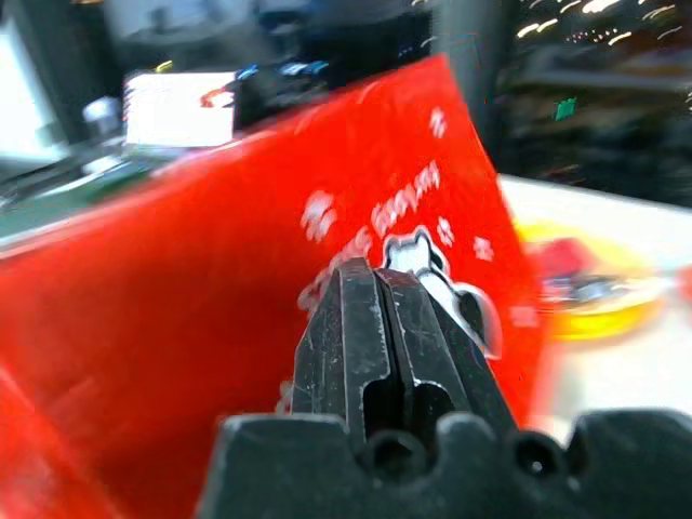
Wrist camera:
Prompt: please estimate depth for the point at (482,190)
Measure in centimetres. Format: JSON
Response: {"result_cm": 21}

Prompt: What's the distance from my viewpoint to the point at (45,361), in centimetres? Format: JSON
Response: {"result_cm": 9}

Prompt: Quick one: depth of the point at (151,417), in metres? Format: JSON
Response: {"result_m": 0.10}

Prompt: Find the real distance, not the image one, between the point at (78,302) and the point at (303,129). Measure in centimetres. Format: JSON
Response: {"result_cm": 8}

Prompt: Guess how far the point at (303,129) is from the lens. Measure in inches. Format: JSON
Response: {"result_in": 5}

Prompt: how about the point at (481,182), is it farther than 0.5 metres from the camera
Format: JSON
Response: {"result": false}

